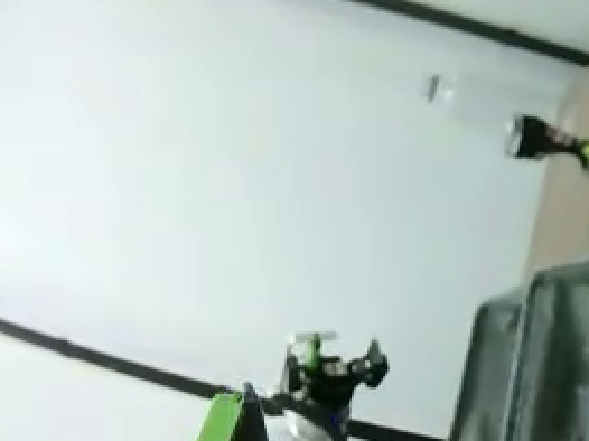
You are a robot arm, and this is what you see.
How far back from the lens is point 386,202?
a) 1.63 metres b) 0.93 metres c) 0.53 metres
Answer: a) 1.63 metres
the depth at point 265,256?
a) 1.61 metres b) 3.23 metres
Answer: a) 1.61 metres
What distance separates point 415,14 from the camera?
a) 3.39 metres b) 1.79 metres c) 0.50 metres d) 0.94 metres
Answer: b) 1.79 metres
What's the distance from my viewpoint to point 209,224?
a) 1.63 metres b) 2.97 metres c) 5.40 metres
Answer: a) 1.63 metres
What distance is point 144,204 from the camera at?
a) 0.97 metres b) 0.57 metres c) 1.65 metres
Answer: c) 1.65 metres
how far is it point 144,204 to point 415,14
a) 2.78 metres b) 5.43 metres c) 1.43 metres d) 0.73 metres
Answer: d) 0.73 metres
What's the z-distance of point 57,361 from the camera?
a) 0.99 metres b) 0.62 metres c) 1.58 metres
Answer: c) 1.58 metres
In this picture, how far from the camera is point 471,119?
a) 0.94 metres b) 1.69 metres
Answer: b) 1.69 metres
